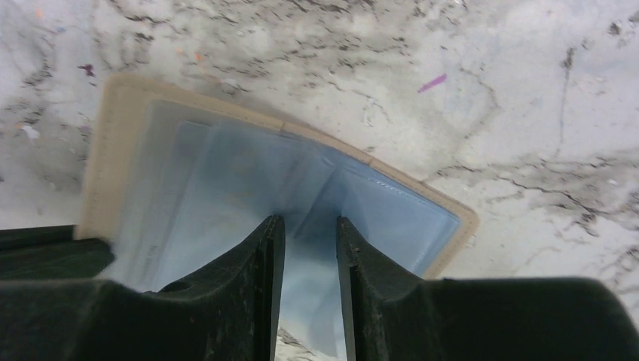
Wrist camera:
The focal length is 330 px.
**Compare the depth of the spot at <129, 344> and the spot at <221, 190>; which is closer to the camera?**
the spot at <129, 344>

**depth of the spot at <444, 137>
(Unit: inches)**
5.4 inches

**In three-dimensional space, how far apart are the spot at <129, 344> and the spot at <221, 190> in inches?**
4.3 inches

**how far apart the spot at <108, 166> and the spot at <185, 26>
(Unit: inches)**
2.4 inches

